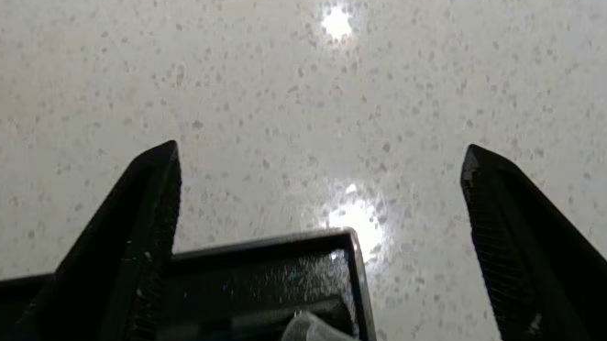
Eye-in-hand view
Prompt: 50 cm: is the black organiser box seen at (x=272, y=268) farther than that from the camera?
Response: no

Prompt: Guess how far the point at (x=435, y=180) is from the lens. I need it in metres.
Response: 0.29 m

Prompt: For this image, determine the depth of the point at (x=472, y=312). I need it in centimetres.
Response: 26 cm

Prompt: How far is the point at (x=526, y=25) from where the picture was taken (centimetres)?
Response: 31 cm

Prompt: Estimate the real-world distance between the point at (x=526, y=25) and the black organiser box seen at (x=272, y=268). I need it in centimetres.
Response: 18 cm

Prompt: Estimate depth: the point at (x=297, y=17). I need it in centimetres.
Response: 32 cm

